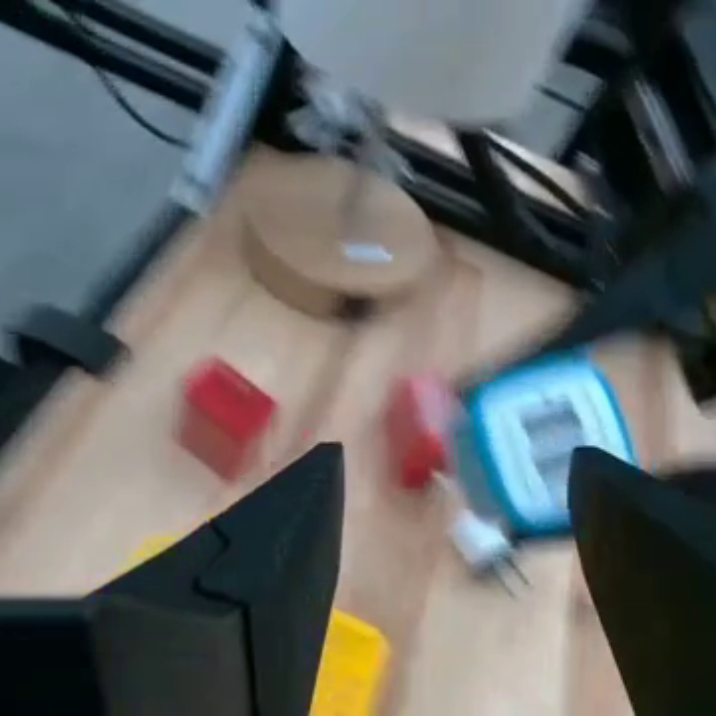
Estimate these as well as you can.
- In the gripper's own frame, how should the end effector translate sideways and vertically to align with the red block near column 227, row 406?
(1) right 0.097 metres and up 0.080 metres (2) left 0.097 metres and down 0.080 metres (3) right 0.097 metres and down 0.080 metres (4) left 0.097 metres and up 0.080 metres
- (2)
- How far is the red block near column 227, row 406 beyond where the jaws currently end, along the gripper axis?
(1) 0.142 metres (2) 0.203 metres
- (2)
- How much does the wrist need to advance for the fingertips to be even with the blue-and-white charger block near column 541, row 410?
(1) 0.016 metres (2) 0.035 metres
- (2)
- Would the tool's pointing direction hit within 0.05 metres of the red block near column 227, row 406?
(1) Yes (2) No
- (2)
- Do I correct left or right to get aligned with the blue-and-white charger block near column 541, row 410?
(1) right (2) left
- (1)
